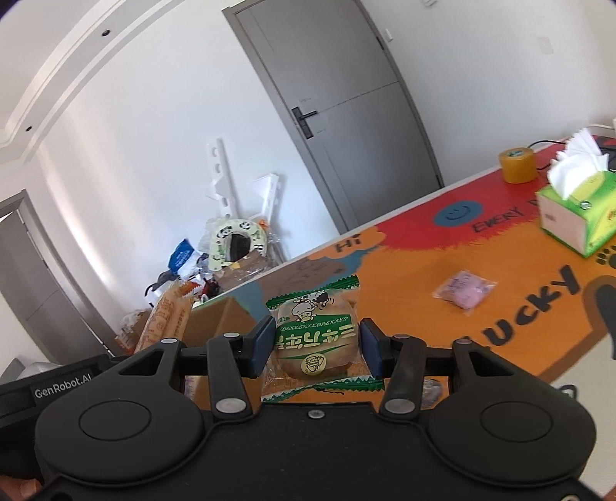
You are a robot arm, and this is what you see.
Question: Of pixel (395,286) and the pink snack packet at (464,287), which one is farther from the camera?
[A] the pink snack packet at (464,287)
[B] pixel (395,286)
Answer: [B] pixel (395,286)

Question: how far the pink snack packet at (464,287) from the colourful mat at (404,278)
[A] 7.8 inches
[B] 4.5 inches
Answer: [B] 4.5 inches

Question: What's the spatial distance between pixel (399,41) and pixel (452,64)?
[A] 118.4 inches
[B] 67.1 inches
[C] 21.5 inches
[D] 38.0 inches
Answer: [C] 21.5 inches

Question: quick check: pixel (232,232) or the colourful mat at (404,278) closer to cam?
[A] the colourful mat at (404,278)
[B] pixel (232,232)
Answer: [A] the colourful mat at (404,278)

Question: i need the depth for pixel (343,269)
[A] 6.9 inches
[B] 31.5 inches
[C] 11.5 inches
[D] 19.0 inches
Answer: [D] 19.0 inches

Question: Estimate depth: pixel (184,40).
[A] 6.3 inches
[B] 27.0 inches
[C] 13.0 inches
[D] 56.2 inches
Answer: [D] 56.2 inches

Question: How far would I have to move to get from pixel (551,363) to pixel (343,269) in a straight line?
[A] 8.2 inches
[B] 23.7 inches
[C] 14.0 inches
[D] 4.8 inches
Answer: [C] 14.0 inches

